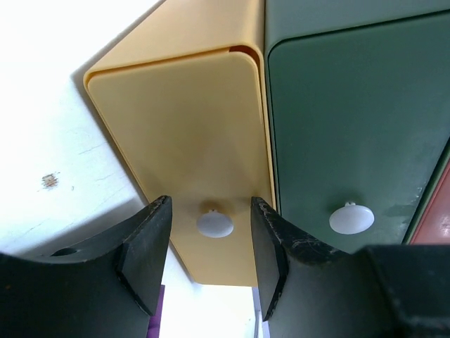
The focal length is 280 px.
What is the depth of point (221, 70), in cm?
9.7
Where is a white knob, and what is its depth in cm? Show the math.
Location: (354, 218)
Opposite edges: (330, 218), (374, 218)
Size in the image = 374 - 330 = 44 px
True size: about 2.1 cm
Distance from the camera = focal length * true size / size in the image = 280 * 2.1 / 44 = 13.4 cm
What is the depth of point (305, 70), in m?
0.096
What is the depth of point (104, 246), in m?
0.080
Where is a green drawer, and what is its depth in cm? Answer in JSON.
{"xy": [360, 94], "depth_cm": 9.8}
